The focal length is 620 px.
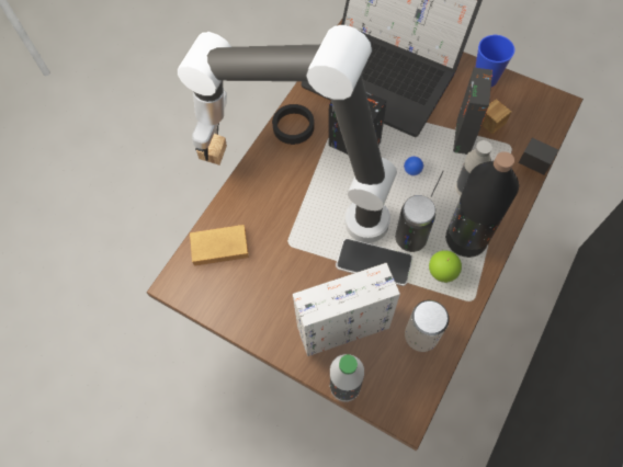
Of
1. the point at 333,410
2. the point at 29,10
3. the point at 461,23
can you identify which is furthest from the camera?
the point at 29,10

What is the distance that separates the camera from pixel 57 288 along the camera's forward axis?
196.2 cm

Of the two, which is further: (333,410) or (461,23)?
(333,410)

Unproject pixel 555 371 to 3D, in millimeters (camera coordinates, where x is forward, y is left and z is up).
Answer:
(1471, -572, -323)

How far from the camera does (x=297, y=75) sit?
92.5cm

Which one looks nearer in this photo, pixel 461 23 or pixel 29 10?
pixel 461 23

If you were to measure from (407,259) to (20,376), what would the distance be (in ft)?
4.162

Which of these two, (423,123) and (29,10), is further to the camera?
(29,10)

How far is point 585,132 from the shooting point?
216.7 centimetres

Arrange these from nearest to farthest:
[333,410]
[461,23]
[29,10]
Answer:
[461,23] → [333,410] → [29,10]

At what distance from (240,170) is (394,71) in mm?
443

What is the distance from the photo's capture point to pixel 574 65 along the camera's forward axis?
229.1 centimetres

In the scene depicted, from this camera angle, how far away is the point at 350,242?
1299 millimetres

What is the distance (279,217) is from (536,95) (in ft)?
2.210

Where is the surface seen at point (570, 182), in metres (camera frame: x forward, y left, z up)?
(2.084, -0.865, 0.170)

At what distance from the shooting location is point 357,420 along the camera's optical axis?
1.773 metres

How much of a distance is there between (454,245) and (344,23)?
25.26 inches

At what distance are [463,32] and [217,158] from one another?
630 millimetres

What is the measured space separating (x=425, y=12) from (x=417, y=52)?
0.098m

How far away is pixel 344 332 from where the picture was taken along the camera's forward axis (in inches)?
45.05

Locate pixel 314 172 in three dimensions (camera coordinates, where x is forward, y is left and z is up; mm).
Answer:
(1383, -6, 136)

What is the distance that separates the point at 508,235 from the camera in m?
1.308

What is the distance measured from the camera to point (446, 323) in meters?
1.105
